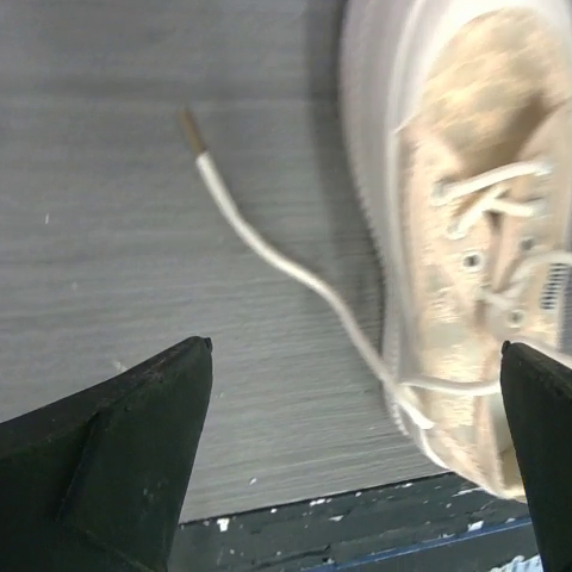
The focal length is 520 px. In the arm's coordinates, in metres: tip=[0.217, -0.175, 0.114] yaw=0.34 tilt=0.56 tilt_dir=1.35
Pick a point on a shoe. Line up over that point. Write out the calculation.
Shoe: pixel (462, 74)
Going straight down, the gripper lands at: (287, 246)
Error right in the image ≈ 0.058 m
Error up in the image ≈ 0.074 m
Image right, in the arm's axes = (cos(yaw), sin(yaw)) = (cos(0.34), sin(0.34)) = (0.943, 0.333)
Image up, in the arm's axes = (-sin(yaw), cos(yaw)) = (-0.333, 0.943)
Move = error right × image right + error up × image up = 0.058 × (0.943, 0.333) + 0.074 × (-0.333, 0.943) = (0.030, 0.089) m
Target = tip + move = (0.217, -0.175) + (0.030, 0.089) = (0.247, -0.086) m
Distance to move = √(0.030² + 0.089²) = 0.094 m
Lined up before moving (within 0.02 m)? 0.094 ≥ 0.02, so no
